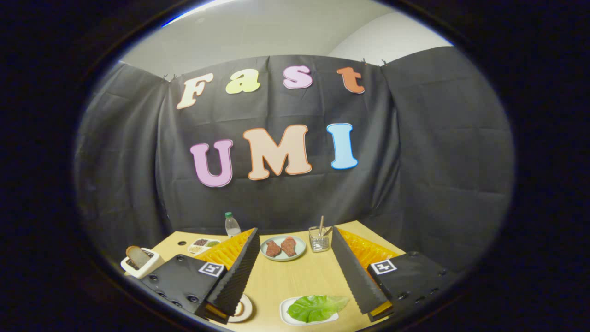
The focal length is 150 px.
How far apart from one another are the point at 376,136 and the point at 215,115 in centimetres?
106.6

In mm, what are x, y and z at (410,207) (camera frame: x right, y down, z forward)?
(791, 285, 828)

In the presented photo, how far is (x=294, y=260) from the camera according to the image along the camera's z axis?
1.730 ft

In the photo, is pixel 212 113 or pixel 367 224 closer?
pixel 212 113

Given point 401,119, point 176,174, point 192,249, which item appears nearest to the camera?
point 192,249

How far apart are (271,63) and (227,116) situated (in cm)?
59.1

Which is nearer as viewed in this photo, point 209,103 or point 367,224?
point 209,103

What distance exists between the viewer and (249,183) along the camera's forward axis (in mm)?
838

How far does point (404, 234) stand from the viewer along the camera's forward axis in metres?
0.84

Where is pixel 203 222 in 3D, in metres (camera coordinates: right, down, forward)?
(-0.626, 0.384, 0.801)

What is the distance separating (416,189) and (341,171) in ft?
1.84

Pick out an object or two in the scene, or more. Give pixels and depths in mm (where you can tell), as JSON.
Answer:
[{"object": "round light plate", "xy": [247, 308]}, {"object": "pale wooden table", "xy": [295, 281], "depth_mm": 395}, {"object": "clear glass tumbler", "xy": [319, 239]}, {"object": "pale blue-green round plate", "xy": [283, 247], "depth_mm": 599}, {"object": "leafy greens", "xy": [315, 307]}, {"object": "white tray", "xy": [285, 315]}]

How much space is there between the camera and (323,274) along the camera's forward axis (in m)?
0.43

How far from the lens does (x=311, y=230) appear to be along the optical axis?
661 mm

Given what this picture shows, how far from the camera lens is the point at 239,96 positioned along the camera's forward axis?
2.676ft

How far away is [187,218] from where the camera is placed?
78.0 centimetres

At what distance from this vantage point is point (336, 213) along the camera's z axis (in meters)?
0.90

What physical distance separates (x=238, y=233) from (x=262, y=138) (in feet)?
1.95
